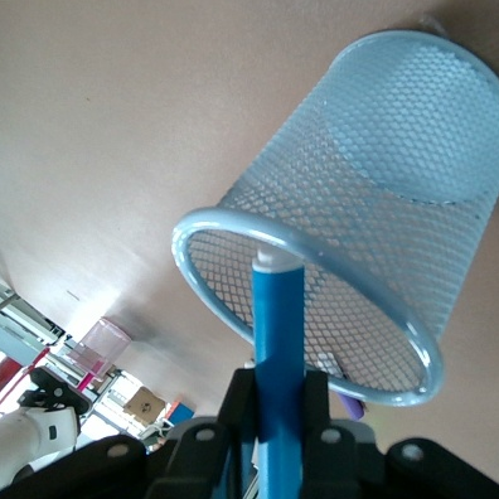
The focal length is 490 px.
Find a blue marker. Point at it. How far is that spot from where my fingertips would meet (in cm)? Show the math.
Where the fingertips would meet: at (283, 400), depth ≈ 16.4 cm
Blue marker: at (279, 353), depth ≈ 13.9 cm
Forward = object depth - fingertip depth = 13.9 - 16.4 = -2.5 cm
Right of the fingertips ≈ 0.0 cm
Down from the fingertips ≈ -2.2 cm
Total distance = √(forward² + right² + down²) = √((-2.5)² + 0.0² + (-2.2)²) = 3.3 cm
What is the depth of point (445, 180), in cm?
13.6
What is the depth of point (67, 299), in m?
1.08
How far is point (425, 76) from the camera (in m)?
0.15
